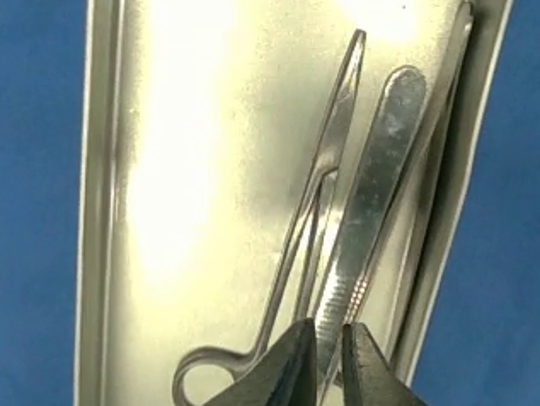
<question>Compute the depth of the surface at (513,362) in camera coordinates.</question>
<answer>Roughly 0.204 meters</answer>
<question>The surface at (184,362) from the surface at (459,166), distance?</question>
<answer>Roughly 0.101 meters</answer>
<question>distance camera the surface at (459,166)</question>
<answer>Roughly 0.180 meters</answer>
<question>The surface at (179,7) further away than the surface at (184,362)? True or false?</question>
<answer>False</answer>
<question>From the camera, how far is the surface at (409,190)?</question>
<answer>Roughly 0.185 meters</answer>
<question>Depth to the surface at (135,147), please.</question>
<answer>Roughly 0.184 meters</answer>
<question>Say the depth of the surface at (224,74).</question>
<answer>Roughly 0.176 meters</answer>
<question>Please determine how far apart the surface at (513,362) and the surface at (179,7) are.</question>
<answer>Roughly 0.144 meters</answer>
